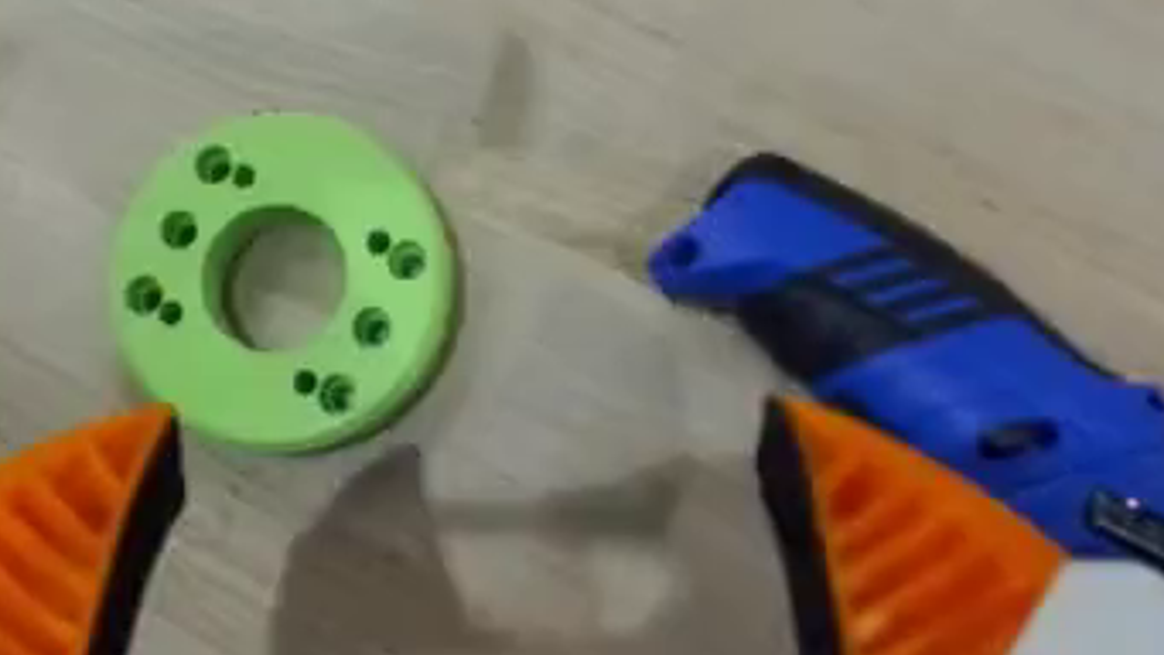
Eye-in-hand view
Before the grasp: does the lime-green disc at [285, 165] fit within a 0.04 m grip aperture?
(A) Yes (B) No
B
